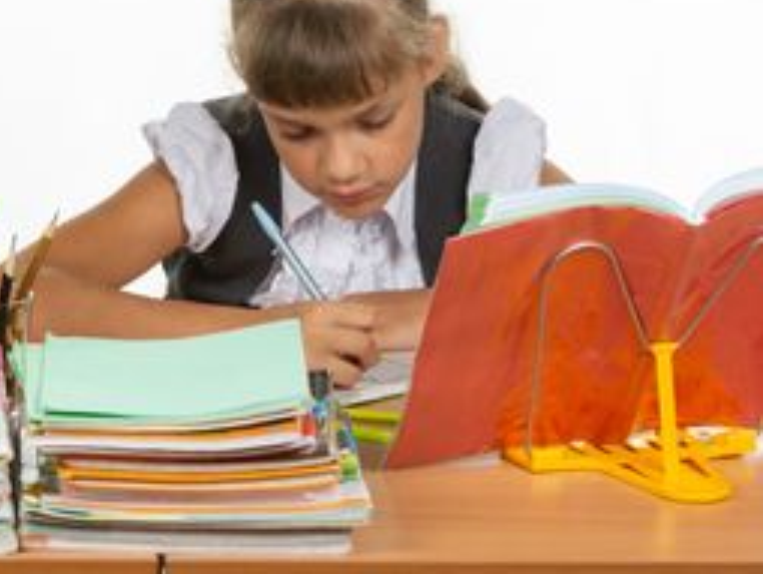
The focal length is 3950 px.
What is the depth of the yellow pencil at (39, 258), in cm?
251.7
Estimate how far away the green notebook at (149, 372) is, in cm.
240.8
